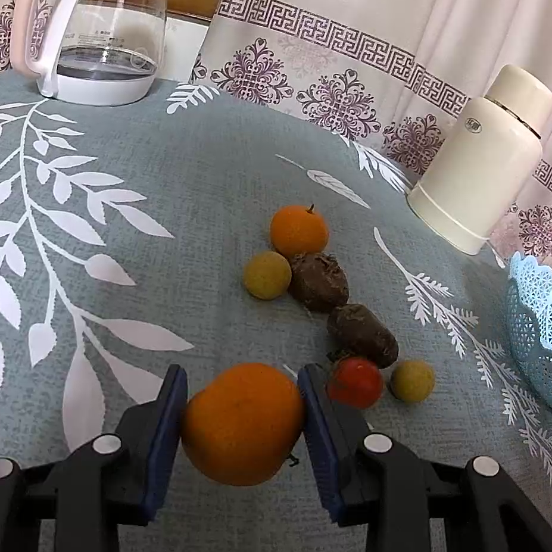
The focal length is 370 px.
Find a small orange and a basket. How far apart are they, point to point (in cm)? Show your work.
Small orange: pixel (299, 231), depth ≈ 23.5 cm
Basket: pixel (540, 346), depth ≈ 20.6 cm
Difference across the image ≈ 20.7 cm
Depth difference = 23.5 - 20.6 = 2.9 cm
Total distance = sqrt(difference across the image^2 + depth difference^2) = sqrt(20.7^2 + 2.9^2) = 20.9 cm
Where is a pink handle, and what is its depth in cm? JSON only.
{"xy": [27, 19], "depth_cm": 23.5}
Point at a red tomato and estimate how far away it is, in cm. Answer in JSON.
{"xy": [355, 381], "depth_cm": 16.2}
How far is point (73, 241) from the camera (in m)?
0.189
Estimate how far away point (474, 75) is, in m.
0.476
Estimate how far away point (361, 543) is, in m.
0.119
